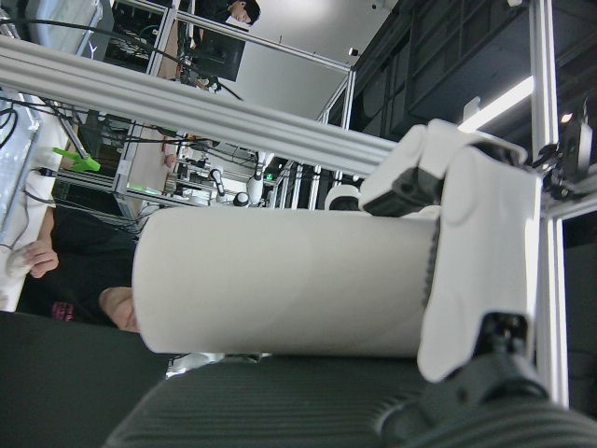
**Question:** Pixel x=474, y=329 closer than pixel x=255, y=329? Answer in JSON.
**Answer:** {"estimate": true}

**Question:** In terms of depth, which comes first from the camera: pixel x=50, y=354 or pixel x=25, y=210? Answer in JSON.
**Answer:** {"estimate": "pixel x=50, y=354"}

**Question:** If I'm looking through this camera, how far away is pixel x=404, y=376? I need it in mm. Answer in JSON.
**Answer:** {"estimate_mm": 119}

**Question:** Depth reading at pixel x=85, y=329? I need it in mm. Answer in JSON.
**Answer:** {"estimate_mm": 663}

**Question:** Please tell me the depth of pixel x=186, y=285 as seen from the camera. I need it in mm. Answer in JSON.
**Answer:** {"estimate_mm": 117}

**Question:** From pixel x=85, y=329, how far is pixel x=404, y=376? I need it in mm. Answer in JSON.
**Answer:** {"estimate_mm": 661}

